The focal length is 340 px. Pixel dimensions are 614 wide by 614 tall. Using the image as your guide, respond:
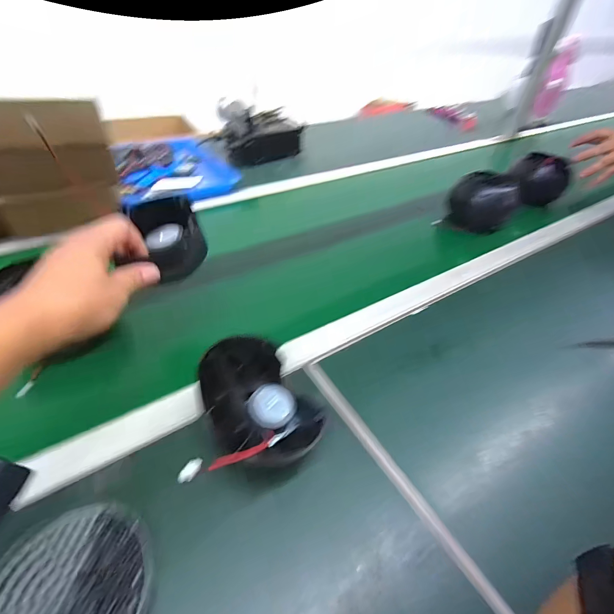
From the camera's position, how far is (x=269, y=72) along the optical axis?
7.375ft

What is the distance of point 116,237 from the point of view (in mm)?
291

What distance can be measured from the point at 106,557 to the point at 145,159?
0.756m

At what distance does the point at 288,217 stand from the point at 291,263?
0.147 meters

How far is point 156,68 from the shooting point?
188.0cm

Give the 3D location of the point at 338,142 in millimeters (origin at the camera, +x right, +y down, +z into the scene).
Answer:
(159, -840, 1728)

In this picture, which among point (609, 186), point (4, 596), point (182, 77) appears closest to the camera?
point (4, 596)

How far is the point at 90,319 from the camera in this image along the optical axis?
0.816 feet

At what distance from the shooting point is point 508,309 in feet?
3.814

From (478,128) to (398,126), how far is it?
0.420 meters

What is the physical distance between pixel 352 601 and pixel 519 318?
1.020m

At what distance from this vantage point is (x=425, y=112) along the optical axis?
1.419 m

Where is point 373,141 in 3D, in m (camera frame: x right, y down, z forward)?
(0.322, -0.801, 1.639)

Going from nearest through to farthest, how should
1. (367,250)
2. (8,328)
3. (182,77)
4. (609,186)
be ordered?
(8,328) < (609,186) < (367,250) < (182,77)

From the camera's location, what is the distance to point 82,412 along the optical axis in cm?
45.2

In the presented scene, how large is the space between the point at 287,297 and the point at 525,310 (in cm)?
78.1

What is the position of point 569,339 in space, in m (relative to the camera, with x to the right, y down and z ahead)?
(0.765, 0.096, 0.987)

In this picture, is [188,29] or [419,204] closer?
[419,204]

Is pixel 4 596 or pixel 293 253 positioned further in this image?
pixel 293 253

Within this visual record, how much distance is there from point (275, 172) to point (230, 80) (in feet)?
5.570

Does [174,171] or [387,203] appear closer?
[174,171]

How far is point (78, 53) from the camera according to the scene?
1.669 meters

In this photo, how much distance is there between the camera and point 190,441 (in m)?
0.340
